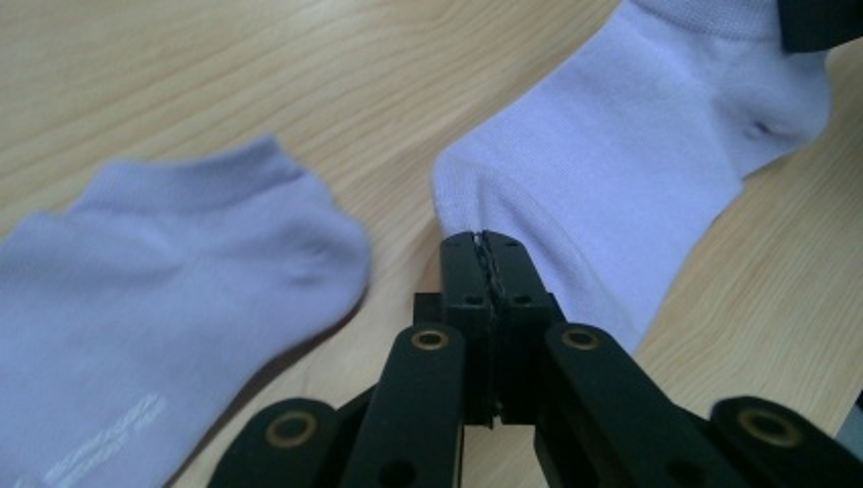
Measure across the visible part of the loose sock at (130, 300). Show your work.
Physical span ≈ 7.7 cm
Edge pixels: (50, 214), (226, 404)
Apparent span = √((226 − 50)² + (404 − 214)²) = 259 px
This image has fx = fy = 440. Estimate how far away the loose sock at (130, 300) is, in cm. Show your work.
Distance from the camera = focal length × physical span / apparent span = 440 × 7.7 / 259 = 13.1 cm
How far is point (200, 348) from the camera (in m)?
0.13
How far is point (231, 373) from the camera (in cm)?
12.7
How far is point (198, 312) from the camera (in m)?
0.13
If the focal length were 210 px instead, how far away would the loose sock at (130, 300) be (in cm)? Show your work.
Distance from the camera = focal length × physical span / apparent span = 210 × 7.7 / 259 = 6.2 cm
